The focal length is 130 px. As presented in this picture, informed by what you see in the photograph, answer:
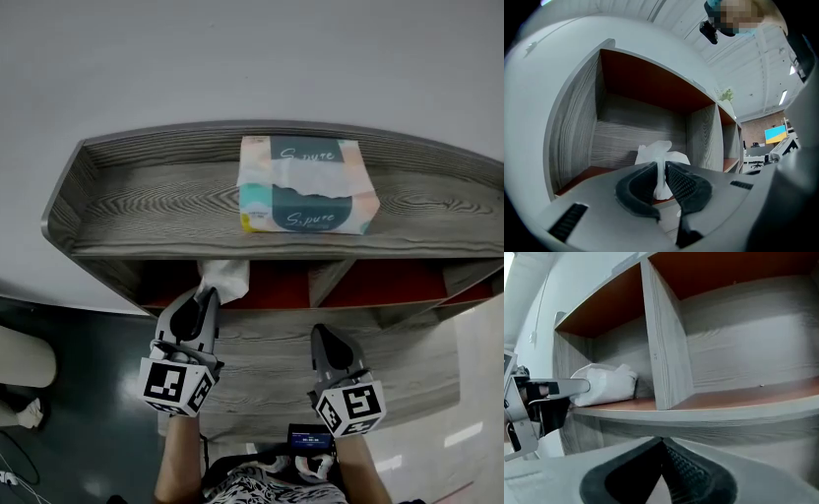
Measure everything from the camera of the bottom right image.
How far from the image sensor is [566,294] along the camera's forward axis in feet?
1.76

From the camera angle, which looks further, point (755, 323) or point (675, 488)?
point (755, 323)

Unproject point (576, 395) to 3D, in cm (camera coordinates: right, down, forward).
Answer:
(-15.5, 3.1, 21.3)

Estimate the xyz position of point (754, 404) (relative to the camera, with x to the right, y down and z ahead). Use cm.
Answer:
(8.1, 2.3, 9.6)

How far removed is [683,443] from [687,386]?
0.388 feet

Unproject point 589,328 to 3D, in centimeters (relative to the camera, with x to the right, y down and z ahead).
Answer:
(-19.9, -13.6, 31.9)

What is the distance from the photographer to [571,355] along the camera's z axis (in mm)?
325

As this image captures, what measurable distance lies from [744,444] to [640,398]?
0.752ft

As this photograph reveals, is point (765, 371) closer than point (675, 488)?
No

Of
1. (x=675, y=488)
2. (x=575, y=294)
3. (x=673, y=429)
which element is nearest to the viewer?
(x=675, y=488)

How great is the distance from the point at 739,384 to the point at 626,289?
0.26m

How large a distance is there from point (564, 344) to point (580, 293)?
1.081 feet

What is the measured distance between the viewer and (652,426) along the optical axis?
11.47 inches

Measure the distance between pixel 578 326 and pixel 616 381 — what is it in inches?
7.83

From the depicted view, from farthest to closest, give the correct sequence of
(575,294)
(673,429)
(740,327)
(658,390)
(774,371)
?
(575,294)
(673,429)
(740,327)
(774,371)
(658,390)

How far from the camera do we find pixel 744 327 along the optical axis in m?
0.20

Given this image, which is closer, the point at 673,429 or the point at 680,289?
the point at 680,289

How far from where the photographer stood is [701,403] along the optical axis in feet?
0.46

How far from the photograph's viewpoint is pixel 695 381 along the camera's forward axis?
24.4 cm

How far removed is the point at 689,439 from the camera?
0.25 m

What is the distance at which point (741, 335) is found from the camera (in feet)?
0.67

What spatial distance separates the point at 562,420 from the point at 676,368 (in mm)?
228

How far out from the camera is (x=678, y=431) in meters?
0.26
